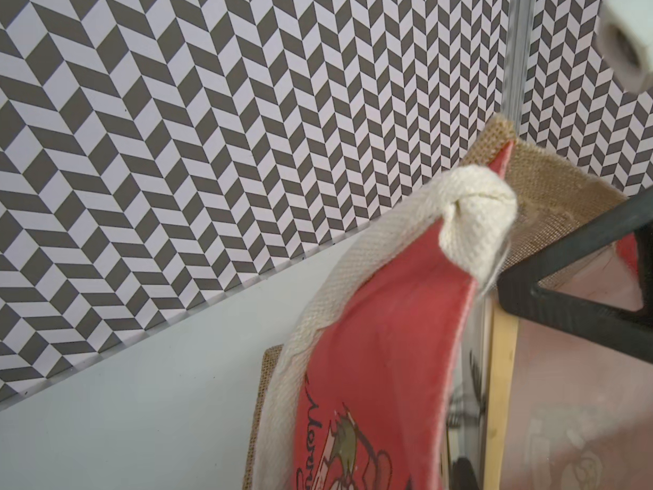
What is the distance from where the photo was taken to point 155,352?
0.48 m

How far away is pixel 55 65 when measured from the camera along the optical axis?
0.39 metres

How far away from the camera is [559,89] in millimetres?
593

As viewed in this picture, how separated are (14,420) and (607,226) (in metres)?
0.58

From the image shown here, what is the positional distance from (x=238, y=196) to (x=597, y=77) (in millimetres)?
606

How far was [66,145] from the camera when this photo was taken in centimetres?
41.6

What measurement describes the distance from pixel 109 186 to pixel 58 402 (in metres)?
0.23

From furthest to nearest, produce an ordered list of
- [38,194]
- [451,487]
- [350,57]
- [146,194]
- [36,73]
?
[350,57] > [146,194] > [38,194] > [36,73] > [451,487]

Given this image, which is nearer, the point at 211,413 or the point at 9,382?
the point at 211,413

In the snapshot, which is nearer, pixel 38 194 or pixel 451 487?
pixel 451 487

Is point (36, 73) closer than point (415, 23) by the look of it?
Yes

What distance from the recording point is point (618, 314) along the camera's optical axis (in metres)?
0.10

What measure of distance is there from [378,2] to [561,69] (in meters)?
0.36

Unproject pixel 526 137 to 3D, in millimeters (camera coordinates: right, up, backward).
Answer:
(434, 221, -702)

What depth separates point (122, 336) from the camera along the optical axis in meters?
0.52

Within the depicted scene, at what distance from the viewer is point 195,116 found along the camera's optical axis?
1.493ft

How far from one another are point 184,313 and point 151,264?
8.4cm

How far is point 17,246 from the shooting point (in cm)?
43.3

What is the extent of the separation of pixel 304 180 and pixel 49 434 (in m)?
0.39

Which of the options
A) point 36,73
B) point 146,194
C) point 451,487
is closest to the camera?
point 451,487

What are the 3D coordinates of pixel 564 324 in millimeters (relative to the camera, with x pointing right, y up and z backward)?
(89, -28, -116)

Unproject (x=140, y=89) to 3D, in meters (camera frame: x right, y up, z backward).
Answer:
(-0.176, 0.144, -0.423)

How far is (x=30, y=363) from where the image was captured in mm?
484
